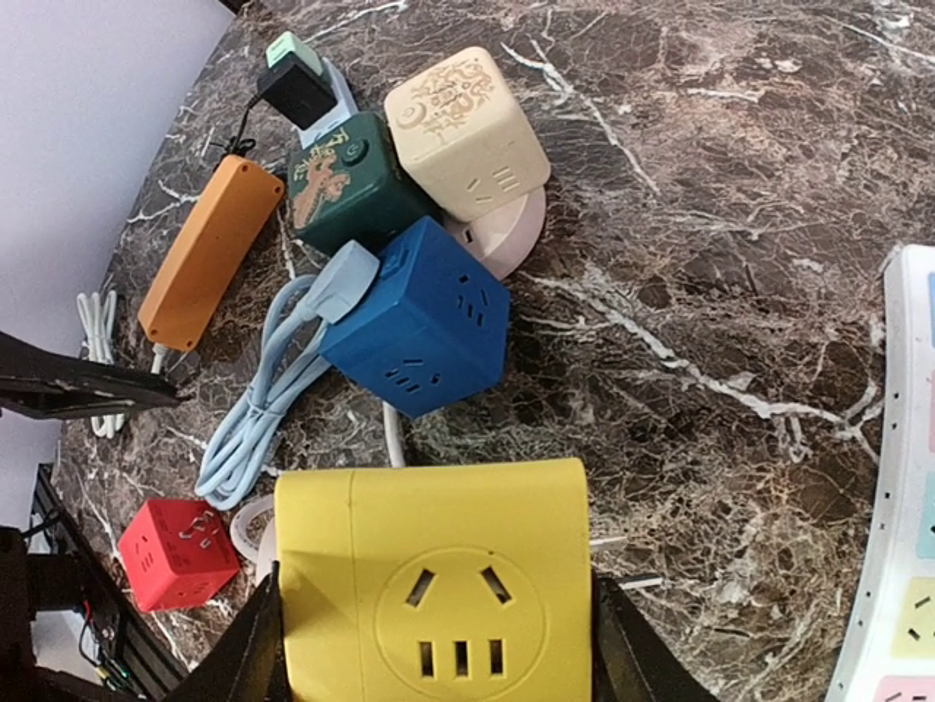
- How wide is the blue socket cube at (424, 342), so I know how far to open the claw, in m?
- Close to 0.066m.
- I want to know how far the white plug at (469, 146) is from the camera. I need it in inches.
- Roughly 7.9in.
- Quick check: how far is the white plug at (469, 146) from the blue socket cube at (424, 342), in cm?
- That's roughly 8.5cm.
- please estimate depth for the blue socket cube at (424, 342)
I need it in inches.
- Roughly 7.8in.
